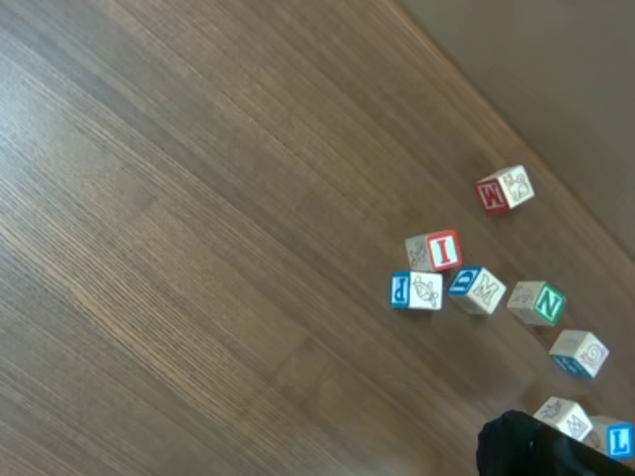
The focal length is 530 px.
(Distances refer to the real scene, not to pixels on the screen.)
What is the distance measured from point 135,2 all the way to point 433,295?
1.106 ft

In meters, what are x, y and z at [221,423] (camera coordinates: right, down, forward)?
(-0.075, 0.144, 0.397)

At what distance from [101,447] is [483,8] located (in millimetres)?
465

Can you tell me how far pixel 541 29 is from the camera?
1.490 ft

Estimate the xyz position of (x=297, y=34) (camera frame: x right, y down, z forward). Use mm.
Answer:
(-19, -175, 460)

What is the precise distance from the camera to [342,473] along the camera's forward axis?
0.433 m

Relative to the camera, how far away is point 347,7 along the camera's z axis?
0.484 m

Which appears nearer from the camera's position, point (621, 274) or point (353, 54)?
point (353, 54)

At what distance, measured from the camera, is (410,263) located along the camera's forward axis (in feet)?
1.558

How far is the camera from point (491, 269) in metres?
0.514

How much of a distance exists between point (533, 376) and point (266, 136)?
13.16 inches

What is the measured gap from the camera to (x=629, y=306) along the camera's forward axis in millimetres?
577

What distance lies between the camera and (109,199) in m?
0.381

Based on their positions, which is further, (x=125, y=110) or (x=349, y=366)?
(x=349, y=366)

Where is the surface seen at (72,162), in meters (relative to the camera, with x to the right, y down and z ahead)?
(-0.183, -0.057, 0.373)

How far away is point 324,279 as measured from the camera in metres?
0.445

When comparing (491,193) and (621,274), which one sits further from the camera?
(621,274)

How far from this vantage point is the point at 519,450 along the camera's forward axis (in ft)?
0.300

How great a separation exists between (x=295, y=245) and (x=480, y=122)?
0.738 ft

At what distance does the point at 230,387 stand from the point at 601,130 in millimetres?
388

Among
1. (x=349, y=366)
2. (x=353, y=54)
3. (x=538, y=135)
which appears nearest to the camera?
(x=349, y=366)

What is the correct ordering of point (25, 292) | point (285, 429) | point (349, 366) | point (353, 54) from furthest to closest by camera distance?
point (353, 54), point (349, 366), point (285, 429), point (25, 292)

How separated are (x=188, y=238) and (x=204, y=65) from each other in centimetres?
14.3
